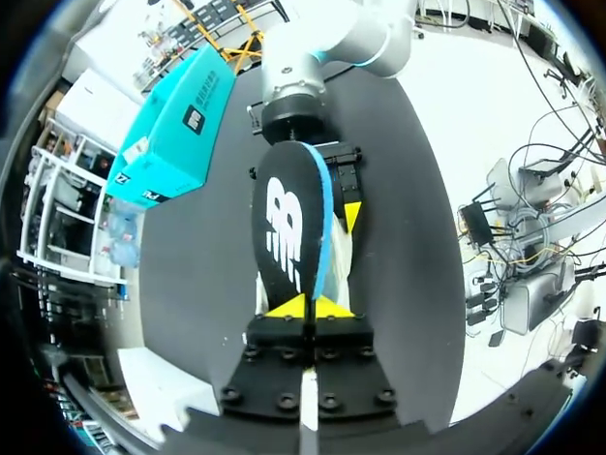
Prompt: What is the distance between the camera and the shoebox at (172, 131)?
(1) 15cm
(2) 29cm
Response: (2)

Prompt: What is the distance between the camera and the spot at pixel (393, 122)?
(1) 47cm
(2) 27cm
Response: (2)

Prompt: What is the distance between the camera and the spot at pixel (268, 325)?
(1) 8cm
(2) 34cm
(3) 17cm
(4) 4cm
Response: (1)

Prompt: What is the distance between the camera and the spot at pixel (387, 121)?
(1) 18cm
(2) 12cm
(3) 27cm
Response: (3)

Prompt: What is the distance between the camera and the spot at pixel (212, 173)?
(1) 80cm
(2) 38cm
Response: (2)

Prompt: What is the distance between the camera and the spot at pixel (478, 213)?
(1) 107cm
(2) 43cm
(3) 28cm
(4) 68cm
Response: (4)

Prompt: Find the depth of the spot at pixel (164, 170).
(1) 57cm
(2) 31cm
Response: (2)

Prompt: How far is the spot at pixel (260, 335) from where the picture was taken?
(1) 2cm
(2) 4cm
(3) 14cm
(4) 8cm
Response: (4)

